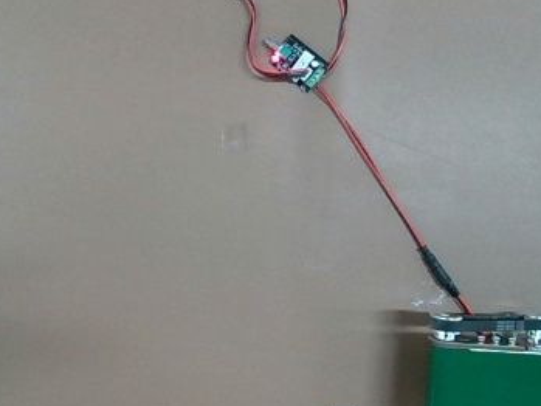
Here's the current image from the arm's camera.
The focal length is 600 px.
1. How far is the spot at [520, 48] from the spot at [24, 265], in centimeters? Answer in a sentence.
The actual distance between the spot at [520, 48] and the spot at [24, 265] is close to 53.8 centimeters.
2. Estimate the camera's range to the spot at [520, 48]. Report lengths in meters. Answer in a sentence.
Seen from the camera, the spot at [520, 48] lies at a depth of 0.633 meters.
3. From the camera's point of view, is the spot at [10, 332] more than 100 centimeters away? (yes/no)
No
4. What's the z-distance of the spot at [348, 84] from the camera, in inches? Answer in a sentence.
In this image, the depth of the spot at [348, 84] is roughly 23.9 inches.
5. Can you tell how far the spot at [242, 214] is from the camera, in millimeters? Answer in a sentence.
The spot at [242, 214] sits 594 millimeters from the camera.
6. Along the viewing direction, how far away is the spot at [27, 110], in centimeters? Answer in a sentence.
The distance between the lens and the spot at [27, 110] is 55.8 centimeters.
